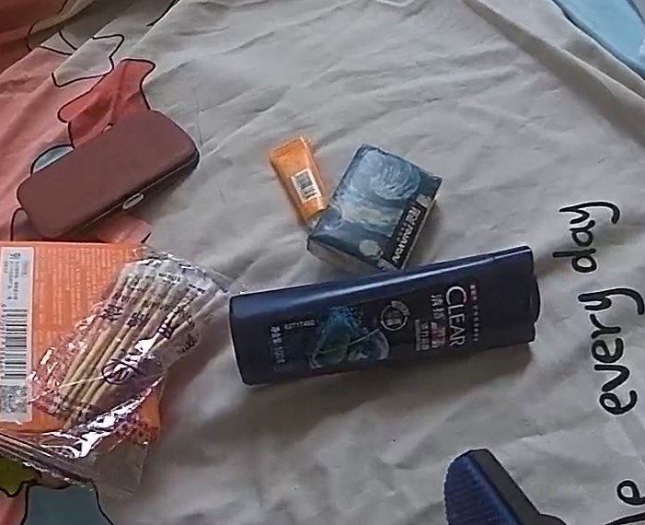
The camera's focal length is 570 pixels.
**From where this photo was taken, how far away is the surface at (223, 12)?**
39.3 cm

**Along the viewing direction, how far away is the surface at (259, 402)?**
25.4 cm

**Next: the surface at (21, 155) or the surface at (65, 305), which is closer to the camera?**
The surface at (65, 305)

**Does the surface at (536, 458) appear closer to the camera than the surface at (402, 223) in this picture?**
Yes

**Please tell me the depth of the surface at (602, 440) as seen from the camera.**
22.7 cm

